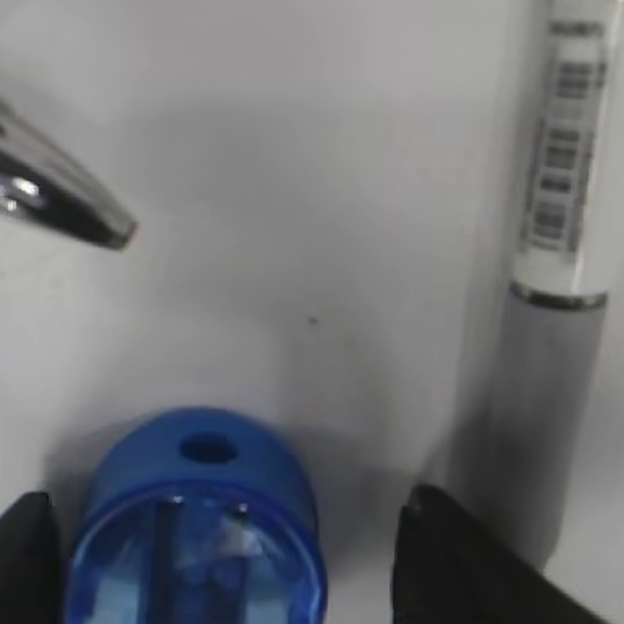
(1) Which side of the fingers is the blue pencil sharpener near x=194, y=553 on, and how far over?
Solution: About 0.4 centimetres to the left, I think.
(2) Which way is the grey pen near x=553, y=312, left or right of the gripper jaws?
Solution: Easy: right.
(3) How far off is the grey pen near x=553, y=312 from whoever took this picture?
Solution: 9.7 centimetres from the camera.
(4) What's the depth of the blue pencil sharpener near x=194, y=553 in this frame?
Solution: Maybe 10.6 centimetres.
